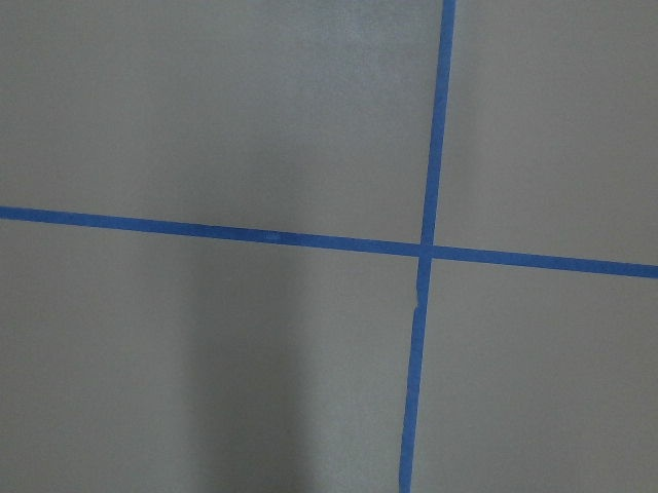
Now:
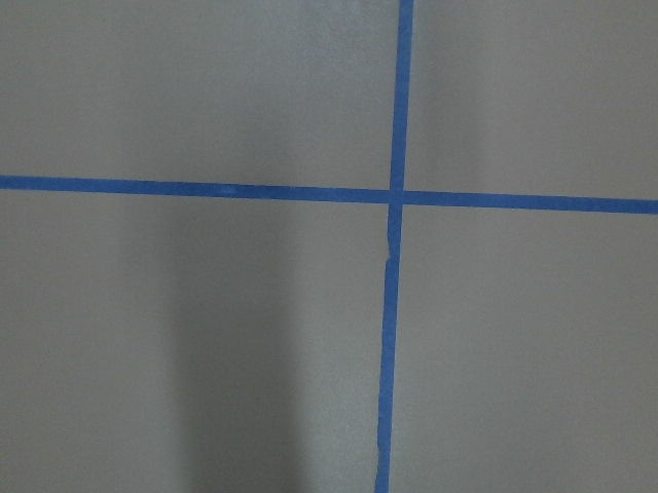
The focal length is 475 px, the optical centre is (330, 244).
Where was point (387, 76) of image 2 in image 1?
[422, 141]
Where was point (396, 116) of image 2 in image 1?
[428, 177]
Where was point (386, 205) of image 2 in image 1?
[416, 258]
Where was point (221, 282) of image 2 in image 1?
[259, 321]
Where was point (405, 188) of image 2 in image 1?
[435, 243]
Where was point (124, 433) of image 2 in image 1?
[159, 459]
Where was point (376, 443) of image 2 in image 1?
[396, 479]
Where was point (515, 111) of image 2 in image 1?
[537, 178]
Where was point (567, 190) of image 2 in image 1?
[581, 252]
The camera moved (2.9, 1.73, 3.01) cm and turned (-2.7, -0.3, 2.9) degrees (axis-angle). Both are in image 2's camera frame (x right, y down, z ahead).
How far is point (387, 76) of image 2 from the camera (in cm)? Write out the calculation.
In image 1: (422, 141)
Lens distortion: small
Corrected for the turn = (422, 141) rotated by (2.7, 0.3, -2.9) degrees = (420, 113)
Shift in y = 113 − 76 = 37 px
Pixels from centre = 113 − 244 = -131 px
Depth = (focal length × move down − pixels from centre × move ahead) / shift = (475 × 1.73 − (-131) × 3.01) / 37 = (821.75 − (-394.31)) / 37 = 1216.06 / 37 = 32.9 cm
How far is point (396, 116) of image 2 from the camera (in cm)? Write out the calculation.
In image 1: (428, 177)
Lens distortion: small
Corrected for the turn = (428, 177) rotated by (2.7, 0.3, -2.9) degrees = (427, 149)
Shift in y = 149 − 116 = 33 px
Pixels from centre = 149 − 244 = -95 px
Depth = (focal length × move down − pixels from centre × move ahead) / shift = (475 × 1.73 − (-95) × 3.01) / 33 = (821.75 − (-285.95)) / 33 = 1107.7 / 33 = 33.6 cm
